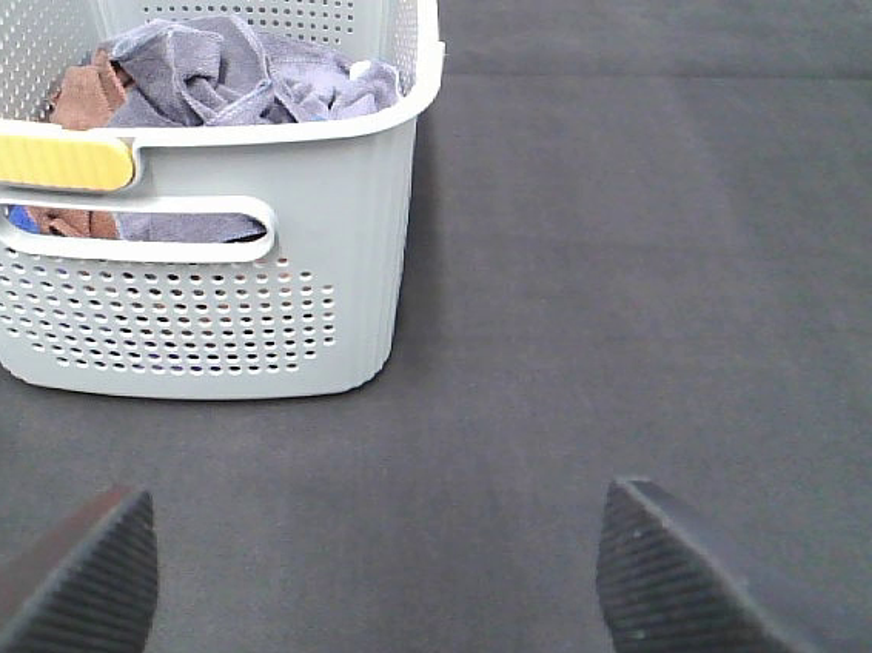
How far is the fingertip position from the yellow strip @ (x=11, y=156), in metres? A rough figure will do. ~0.24 metres
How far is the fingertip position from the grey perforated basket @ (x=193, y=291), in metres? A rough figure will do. ~0.26 metres
